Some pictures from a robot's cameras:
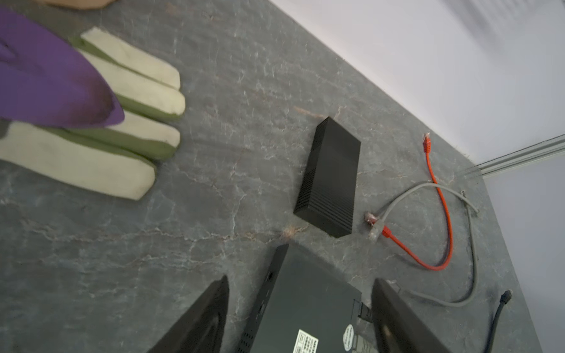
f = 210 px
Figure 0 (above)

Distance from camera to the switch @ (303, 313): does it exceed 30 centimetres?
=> No
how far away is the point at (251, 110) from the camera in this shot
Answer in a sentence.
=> The point at (251, 110) is at a depth of 26.9 centimetres.
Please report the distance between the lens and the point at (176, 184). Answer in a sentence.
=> In this image, the depth of the point at (176, 184) is roughly 19.8 centimetres.
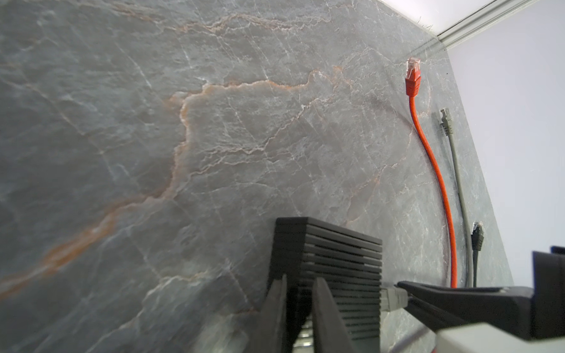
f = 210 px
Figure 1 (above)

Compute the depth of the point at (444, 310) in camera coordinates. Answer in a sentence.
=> The estimated depth of the point at (444, 310) from the camera is 13.2 centimetres.
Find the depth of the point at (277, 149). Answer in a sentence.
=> The image puts the point at (277, 149) at a depth of 13.5 centimetres.
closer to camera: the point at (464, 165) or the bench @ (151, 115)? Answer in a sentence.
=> Of the point at (464, 165) and the bench @ (151, 115), the lower depth value goes to the bench @ (151, 115).
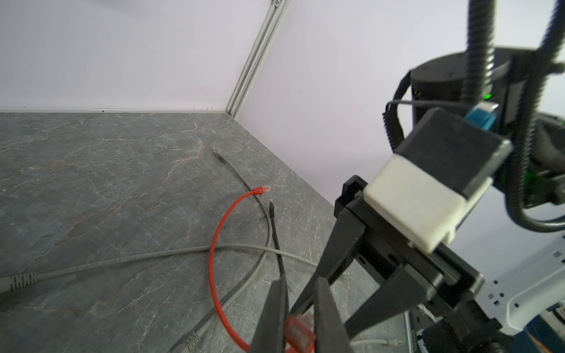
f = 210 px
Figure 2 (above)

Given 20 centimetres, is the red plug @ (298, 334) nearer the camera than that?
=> Yes
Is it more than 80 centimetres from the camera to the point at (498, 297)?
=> No
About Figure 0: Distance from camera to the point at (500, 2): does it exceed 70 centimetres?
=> No
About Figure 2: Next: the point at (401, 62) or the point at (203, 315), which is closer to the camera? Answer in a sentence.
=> Of the two, the point at (401, 62) and the point at (203, 315), the one nearest the camera is the point at (203, 315).
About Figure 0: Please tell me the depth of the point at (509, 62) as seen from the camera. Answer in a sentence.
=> The point at (509, 62) has a depth from the camera of 42.4 centimetres.
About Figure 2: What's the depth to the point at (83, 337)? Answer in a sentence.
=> The range from the camera to the point at (83, 337) is 20.5 centimetres.
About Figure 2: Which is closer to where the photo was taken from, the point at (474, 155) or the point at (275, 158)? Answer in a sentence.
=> Of the point at (474, 155) and the point at (275, 158), the one in front from the camera's view is the point at (474, 155).
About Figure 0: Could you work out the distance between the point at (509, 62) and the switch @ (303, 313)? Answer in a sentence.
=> From the point at (509, 62) to the switch @ (303, 313) it is 62.2 centimetres.
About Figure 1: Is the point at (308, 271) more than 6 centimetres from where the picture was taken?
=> Yes
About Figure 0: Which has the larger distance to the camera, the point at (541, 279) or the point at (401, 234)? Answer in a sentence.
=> Between the point at (541, 279) and the point at (401, 234), the greater distance from the camera belongs to the point at (541, 279).
